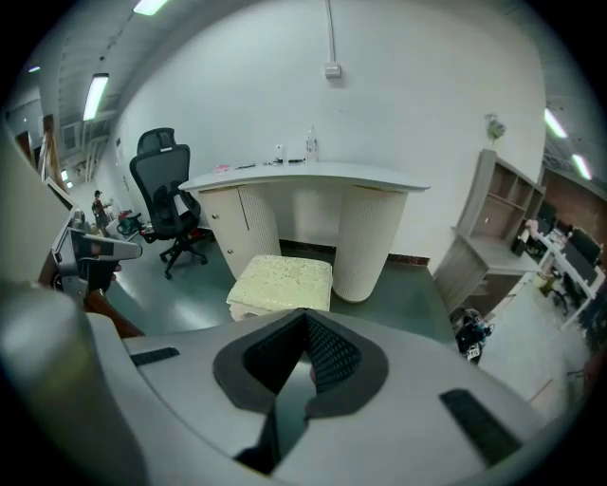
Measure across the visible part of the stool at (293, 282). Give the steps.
True size ≈ 36.1 cm
Edges: (231, 290), (331, 278)
Size in pixels = √((331 − 231)² + (290 − 278)²) = 101 px
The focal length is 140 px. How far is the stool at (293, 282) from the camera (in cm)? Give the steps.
Depth = focal length × true size ÷ size in pixels = 140 × 36.1 ÷ 101 = 50.0 cm
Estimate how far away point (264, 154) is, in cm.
87.3
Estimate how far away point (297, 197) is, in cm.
102.7
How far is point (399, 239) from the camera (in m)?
1.017
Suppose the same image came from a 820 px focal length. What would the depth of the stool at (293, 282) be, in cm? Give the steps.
Depth = focal length × true size ÷ size in pixels = 820 × 36.1 ÷ 101 = 293.1 cm
